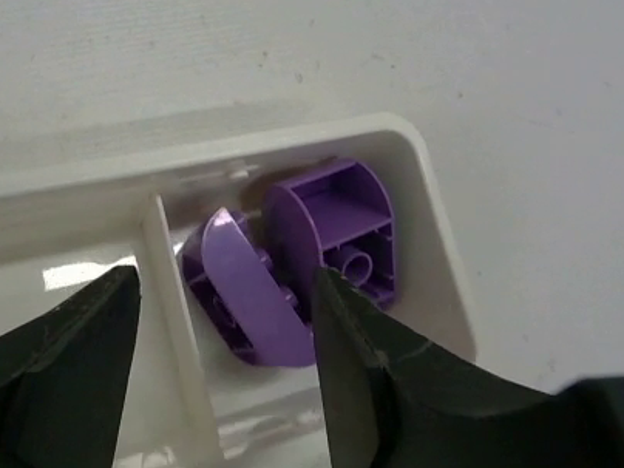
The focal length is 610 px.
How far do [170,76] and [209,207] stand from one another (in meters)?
0.065

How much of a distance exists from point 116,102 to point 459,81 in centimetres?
16.8

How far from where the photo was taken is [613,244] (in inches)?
12.73

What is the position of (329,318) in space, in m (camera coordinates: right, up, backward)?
(0.003, -0.017, -0.122)

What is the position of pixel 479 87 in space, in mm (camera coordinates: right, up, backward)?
(84, 74, -309)

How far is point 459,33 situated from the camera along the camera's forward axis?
12.28 inches

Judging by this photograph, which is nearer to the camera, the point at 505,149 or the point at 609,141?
the point at 505,149

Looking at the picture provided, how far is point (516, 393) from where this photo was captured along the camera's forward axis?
0.076 m

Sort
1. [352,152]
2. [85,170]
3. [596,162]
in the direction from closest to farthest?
[85,170], [352,152], [596,162]

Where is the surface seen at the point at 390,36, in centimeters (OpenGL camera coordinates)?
(3.7, 9.6, -29.4)

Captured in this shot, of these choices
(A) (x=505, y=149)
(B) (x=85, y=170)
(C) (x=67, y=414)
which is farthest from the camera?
(A) (x=505, y=149)

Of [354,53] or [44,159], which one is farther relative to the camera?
[354,53]

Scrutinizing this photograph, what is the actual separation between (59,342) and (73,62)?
0.567 ft

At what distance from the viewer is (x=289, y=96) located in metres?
0.267

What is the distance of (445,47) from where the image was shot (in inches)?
12.06

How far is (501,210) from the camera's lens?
299mm

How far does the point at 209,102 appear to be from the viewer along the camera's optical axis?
9.88 inches

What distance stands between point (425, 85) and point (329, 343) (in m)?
0.204

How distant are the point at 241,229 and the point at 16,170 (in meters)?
0.089

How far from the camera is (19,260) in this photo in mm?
206

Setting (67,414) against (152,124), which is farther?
(152,124)

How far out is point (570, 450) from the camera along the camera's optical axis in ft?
0.131

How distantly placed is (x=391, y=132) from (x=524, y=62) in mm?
154
